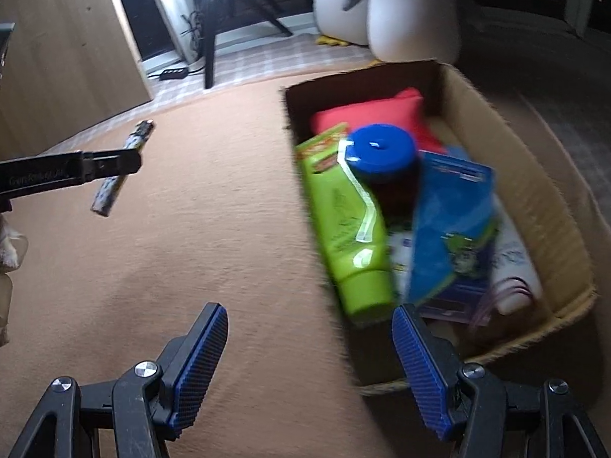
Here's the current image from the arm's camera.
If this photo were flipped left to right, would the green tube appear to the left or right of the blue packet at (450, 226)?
right
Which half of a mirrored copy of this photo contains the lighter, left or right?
right
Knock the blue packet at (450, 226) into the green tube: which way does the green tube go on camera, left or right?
left
